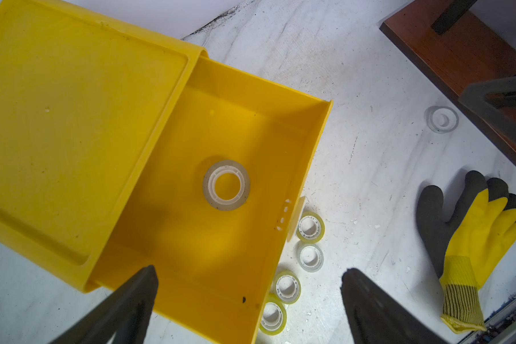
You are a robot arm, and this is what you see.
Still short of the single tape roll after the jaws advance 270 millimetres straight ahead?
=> no
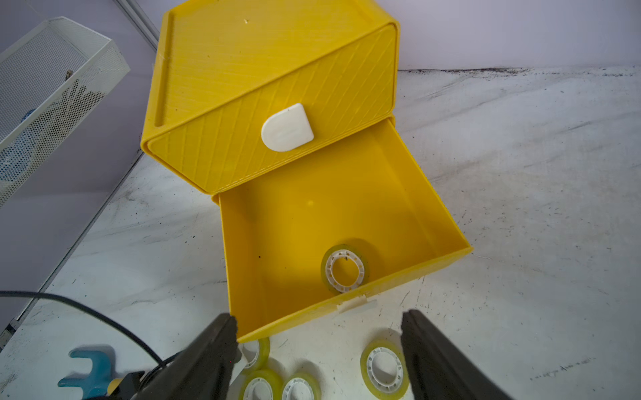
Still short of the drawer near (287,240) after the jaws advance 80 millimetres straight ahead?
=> yes
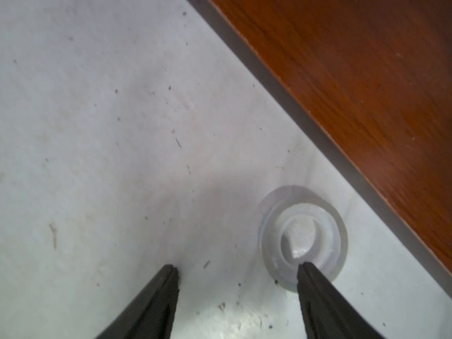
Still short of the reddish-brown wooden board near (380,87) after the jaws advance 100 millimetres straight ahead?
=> no
